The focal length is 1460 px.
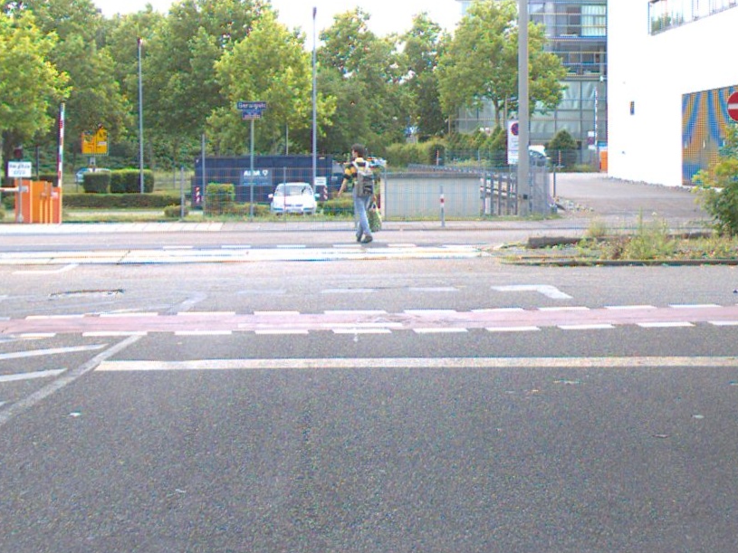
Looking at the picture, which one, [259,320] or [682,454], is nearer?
[682,454]

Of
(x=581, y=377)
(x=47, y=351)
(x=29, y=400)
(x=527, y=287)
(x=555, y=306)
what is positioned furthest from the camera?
(x=527, y=287)

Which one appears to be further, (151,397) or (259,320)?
(259,320)

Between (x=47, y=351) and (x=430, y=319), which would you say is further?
(x=430, y=319)

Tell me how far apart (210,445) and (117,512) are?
1549 mm

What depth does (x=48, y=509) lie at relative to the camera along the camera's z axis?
261 inches

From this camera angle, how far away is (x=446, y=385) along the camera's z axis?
1012 centimetres

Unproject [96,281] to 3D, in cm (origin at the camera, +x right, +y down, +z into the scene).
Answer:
(-345, 5, 1917)

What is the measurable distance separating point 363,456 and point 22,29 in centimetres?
7265

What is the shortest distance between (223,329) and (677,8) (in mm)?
44282

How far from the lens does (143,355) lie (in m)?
11.7

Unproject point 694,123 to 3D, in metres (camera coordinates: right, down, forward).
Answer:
(11.95, -5.35, 52.77)

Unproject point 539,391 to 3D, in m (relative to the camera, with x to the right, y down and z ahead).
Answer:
(1.14, 0.74, 9.80)

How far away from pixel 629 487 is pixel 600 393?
2754 mm

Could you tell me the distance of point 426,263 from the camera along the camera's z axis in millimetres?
22010

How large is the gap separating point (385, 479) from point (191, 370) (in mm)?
4046

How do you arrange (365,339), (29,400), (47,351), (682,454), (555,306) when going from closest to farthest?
(682,454) → (29,400) → (47,351) → (365,339) → (555,306)

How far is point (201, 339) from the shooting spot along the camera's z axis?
12.7 metres

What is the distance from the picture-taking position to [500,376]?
34.7ft

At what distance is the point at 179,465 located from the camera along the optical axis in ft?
24.8

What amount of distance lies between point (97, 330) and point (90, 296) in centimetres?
378

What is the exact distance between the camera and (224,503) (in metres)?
6.89

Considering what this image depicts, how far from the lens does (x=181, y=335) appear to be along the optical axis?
1306cm
